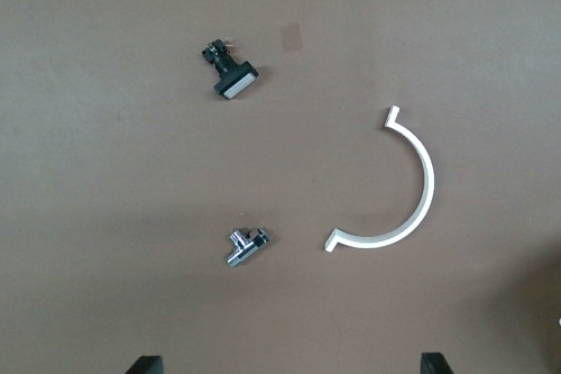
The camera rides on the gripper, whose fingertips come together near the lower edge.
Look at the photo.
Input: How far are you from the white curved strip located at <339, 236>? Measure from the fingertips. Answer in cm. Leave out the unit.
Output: 37.6
